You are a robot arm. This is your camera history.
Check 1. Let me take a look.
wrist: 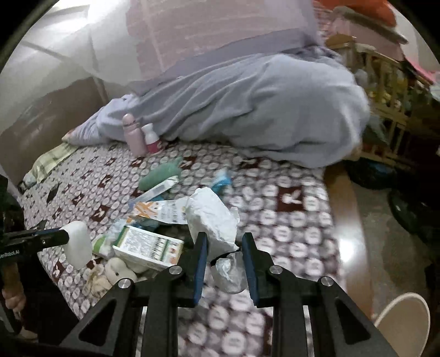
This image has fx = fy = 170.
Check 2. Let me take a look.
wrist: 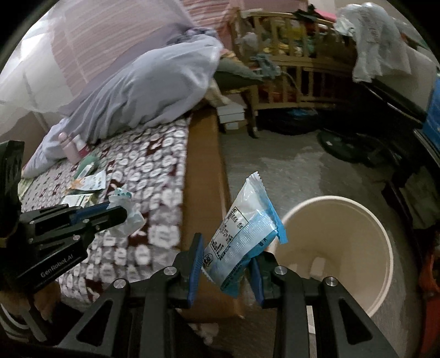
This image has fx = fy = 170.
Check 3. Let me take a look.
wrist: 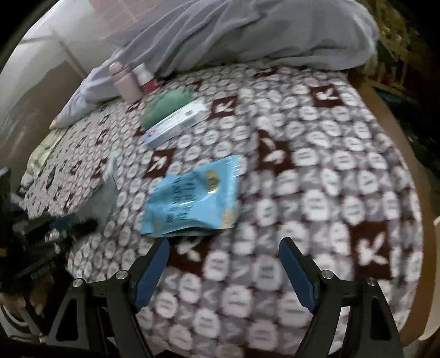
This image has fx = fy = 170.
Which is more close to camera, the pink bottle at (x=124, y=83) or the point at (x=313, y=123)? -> the point at (x=313, y=123)
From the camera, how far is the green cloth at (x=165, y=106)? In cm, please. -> approx. 27.6 cm
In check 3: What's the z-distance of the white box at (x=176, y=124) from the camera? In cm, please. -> approx. 26.1 cm
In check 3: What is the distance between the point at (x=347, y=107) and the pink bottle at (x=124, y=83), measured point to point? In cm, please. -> approx. 57.0 cm
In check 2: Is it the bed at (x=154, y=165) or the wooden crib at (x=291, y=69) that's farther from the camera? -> the wooden crib
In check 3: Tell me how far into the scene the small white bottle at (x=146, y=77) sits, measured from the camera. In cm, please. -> approx. 37.0 cm
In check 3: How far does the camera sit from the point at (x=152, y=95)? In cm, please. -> approx. 39.7 cm
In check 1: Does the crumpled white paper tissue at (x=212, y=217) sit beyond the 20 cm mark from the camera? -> no
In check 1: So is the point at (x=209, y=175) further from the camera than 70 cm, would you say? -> no
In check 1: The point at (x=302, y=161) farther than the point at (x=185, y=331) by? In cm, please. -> approx. 14.5 cm
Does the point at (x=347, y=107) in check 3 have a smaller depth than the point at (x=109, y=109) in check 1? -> yes
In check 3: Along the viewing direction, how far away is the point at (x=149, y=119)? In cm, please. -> approx. 29.2 cm
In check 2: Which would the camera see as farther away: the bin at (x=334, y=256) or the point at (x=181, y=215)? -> the bin at (x=334, y=256)
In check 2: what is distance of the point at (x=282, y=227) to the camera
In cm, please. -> approx. 9.0 cm
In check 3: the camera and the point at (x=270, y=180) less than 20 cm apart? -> yes
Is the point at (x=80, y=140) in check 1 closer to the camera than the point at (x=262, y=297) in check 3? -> no
